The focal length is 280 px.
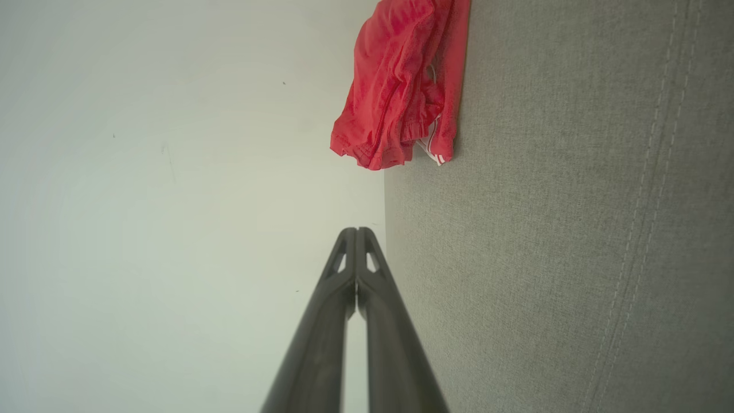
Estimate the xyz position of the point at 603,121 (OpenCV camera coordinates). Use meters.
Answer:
(0.118, -0.042, 0.138)

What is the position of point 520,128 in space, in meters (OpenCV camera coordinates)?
(0.095, -0.047, 0.174)

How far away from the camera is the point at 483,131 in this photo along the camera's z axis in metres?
0.203

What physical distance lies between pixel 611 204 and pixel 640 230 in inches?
0.70

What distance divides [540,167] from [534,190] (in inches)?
0.59

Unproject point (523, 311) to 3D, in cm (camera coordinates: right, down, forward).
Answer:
(11.2, 7.7, 20.1)

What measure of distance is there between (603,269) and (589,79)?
10.3 centimetres

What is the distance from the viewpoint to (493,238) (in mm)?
214

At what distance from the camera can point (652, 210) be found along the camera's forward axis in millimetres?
132

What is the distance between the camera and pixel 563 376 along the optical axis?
0.183 meters

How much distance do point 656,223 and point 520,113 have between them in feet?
0.294

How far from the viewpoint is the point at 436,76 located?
0.219 meters

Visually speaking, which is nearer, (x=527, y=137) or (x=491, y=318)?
(x=527, y=137)

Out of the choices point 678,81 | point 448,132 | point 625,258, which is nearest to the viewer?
point 678,81

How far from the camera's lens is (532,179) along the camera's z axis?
0.175 metres

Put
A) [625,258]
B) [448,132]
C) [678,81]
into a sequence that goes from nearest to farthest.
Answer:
[678,81] → [625,258] → [448,132]

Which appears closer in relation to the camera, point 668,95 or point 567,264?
point 668,95

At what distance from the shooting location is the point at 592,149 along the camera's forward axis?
0.478ft

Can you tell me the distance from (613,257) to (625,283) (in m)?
0.015

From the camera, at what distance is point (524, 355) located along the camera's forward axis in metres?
0.207

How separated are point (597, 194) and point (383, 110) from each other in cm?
15.9

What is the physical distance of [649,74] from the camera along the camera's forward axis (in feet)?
0.388
